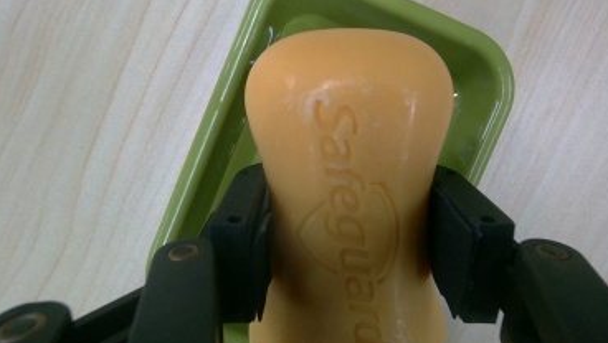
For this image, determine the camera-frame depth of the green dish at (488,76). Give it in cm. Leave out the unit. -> 11.9
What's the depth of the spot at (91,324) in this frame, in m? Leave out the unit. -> 0.062
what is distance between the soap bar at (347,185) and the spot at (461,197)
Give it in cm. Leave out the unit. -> 2.8
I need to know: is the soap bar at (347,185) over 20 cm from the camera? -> no
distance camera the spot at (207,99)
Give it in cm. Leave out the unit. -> 15.0
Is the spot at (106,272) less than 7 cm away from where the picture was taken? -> no
